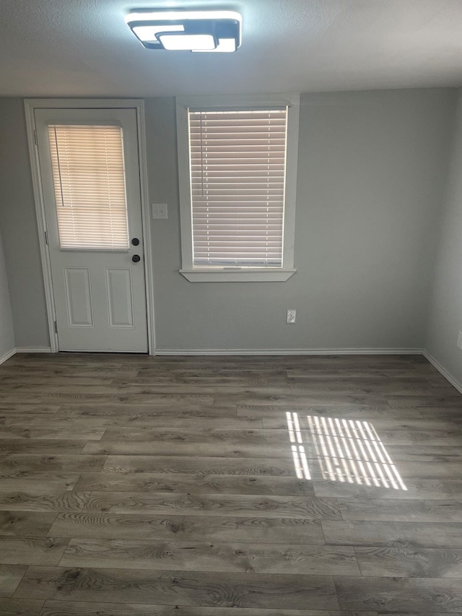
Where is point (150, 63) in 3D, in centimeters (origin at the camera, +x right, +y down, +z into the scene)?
(-49, -149, 247)

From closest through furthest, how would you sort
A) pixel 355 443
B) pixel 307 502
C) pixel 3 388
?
pixel 307 502 < pixel 355 443 < pixel 3 388

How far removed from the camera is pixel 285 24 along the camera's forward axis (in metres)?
1.89

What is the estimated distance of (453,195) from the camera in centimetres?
331

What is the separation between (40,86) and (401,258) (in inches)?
126

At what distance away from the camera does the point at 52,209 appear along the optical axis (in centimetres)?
360

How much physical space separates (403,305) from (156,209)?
7.86 feet

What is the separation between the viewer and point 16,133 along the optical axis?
343 cm

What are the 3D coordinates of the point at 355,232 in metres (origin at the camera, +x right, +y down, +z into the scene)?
(1.09, -0.66, 3.56)

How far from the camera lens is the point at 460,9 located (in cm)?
176

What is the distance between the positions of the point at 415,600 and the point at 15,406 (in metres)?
2.76

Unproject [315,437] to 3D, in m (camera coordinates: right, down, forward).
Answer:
(0.54, 0.83, 2.61)

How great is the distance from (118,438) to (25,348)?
1.89 m

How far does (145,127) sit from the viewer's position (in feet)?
11.1

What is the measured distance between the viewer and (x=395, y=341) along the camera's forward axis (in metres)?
3.82

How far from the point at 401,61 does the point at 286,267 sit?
1.72m

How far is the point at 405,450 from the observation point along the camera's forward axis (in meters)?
2.47

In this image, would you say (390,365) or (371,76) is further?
(390,365)

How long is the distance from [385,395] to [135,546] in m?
2.12

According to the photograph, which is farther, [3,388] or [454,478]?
[3,388]

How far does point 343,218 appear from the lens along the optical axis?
3.54m

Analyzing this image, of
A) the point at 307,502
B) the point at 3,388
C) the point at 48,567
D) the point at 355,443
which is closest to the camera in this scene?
the point at 48,567

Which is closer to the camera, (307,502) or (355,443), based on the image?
(307,502)
